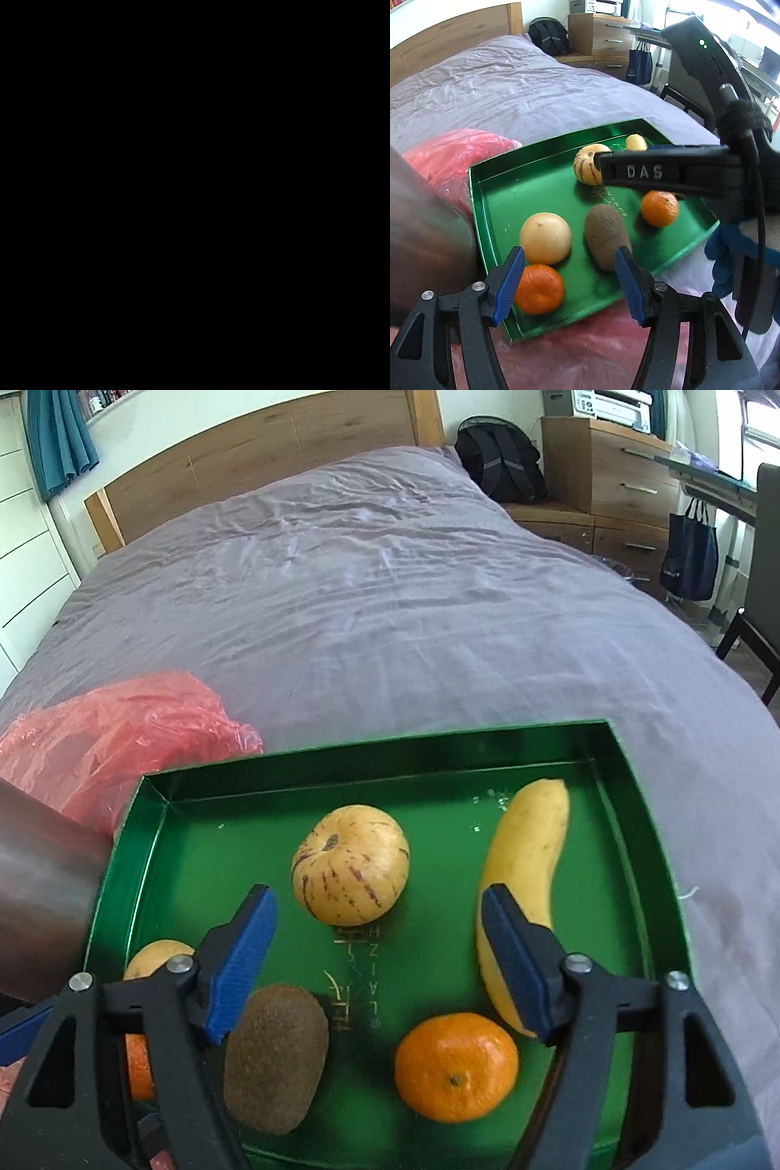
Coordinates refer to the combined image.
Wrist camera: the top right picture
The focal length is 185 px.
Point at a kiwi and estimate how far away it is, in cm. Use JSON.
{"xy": [607, 237], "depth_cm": 16.7}
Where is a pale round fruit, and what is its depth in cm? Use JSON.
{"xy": [545, 242], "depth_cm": 16.0}
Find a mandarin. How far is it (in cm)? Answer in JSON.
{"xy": [539, 289], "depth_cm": 13.5}
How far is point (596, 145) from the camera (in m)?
0.22
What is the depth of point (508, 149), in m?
0.26
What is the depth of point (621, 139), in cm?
29.6
